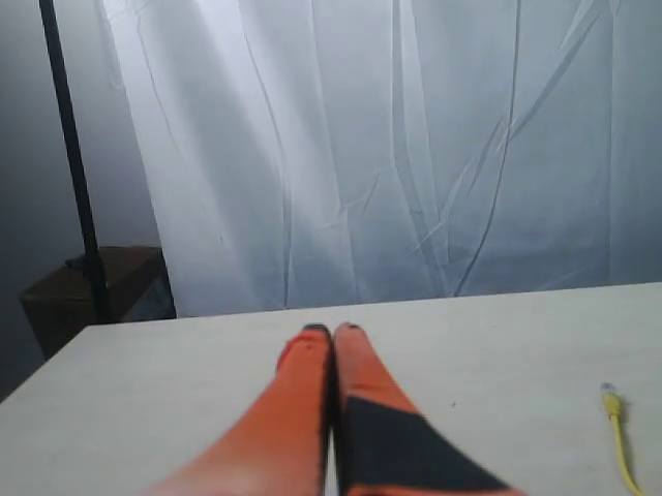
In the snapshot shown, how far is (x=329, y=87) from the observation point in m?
0.75

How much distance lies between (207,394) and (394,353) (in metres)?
0.21

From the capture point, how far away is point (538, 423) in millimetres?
446

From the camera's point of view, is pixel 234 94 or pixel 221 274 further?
pixel 221 274

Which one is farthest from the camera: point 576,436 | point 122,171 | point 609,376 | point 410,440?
point 122,171

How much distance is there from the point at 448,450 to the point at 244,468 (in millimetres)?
28

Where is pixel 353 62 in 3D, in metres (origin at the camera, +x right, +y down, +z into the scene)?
(0.035, -0.236, 0.740)

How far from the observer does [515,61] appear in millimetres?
731

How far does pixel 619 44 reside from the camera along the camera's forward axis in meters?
0.71

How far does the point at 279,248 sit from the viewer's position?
829mm

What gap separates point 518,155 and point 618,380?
15.06 inches

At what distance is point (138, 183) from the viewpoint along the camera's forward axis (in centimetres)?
97.0

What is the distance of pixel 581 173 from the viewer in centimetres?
77.6

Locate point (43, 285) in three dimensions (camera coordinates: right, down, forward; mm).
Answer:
(-509, 108, 918)

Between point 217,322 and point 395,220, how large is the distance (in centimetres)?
31.9

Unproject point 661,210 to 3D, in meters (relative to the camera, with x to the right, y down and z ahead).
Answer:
(0.503, -0.022, 0.779)

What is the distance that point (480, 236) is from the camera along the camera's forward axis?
0.82 m

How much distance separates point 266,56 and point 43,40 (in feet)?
1.30

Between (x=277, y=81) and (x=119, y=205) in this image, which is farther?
(x=119, y=205)

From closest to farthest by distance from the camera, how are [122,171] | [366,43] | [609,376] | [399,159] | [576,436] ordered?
[576,436], [609,376], [366,43], [399,159], [122,171]

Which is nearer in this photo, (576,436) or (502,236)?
(576,436)

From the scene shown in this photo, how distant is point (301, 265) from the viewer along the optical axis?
32.94 inches

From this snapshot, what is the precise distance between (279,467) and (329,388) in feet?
0.10
